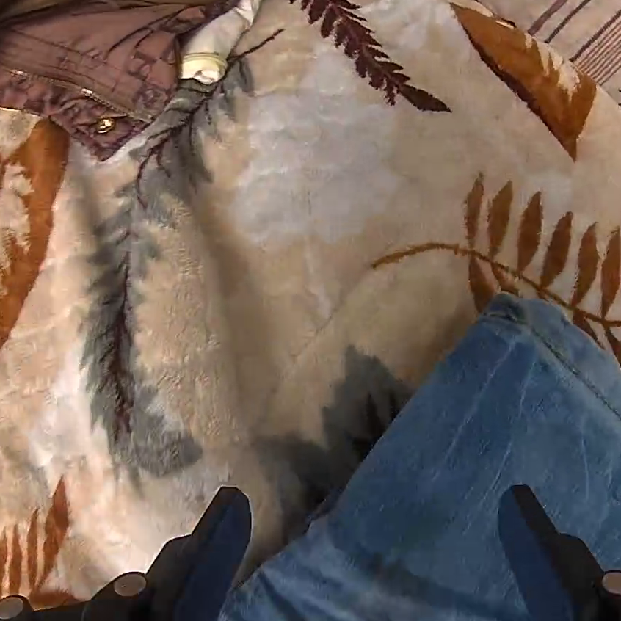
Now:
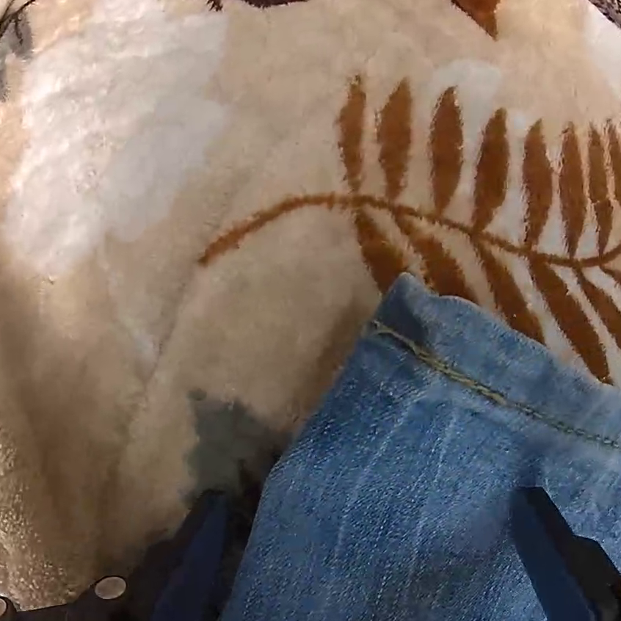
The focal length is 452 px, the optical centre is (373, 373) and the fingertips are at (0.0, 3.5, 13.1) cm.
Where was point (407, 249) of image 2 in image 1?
[497, 289]
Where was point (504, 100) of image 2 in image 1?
[573, 205]
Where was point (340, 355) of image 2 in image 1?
[448, 342]
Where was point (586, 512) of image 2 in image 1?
[605, 473]
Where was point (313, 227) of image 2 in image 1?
[443, 261]
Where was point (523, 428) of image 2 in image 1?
[571, 387]
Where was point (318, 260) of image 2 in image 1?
[443, 281]
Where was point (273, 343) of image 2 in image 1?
[406, 326]
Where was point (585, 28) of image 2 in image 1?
out of view
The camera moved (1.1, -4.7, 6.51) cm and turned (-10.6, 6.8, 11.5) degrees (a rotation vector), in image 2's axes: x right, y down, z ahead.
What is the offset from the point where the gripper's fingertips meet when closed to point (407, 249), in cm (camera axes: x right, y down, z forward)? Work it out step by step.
In image 1: (497, 289)
Lens distortion: small
With the camera's turn undone = (497, 289) rotated by (10.6, -6.8, -11.5) degrees = (418, 183)
Disparity in y = 183 - 249 = -66 px
Pixels from centre = 183 - 373 = -190 px
Depth = (focal length * move down - pixels from centre * move ahead) / disparity = (452 * (-4.7) - (-190) * 6.51) / (-66) = (-2124.4 - (-1236.9)) / (-66) = -887.5 / (-66) = 13.4 cm
Right of the camera = (x - centre x) * depth / focal length = (407 - 373) * 13.4 / 452 = 1.0 cm
Down from the camera = (y - centre y) * depth / focal length = (249 - 373) * 13.4 / 452 = -3.7 cm
From the fingertips = (right, down, depth) - fingertips = (1.0, -3.7, 13.4) - (0.0, 3.5, 13.1) = (1.0, -7.2, 0.3) cm
Is that point where the fingertips would close? no
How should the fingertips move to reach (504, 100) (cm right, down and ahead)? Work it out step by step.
In image 1: (573, 205)
Lens distortion: too large to triangulate
Depth by eye ≈ 14.2 cm
Right of the camera ≈ 4.9 cm
Down from the camera ≈ -10.3 cm
From the fingertips = (right, down, depth) - fingertips = (4.9, -10.3, 14.2) - (0.0, 3.5, 13.1) = (4.9, -13.8, 1.1) cm
Is that point where the fingertips would close? no
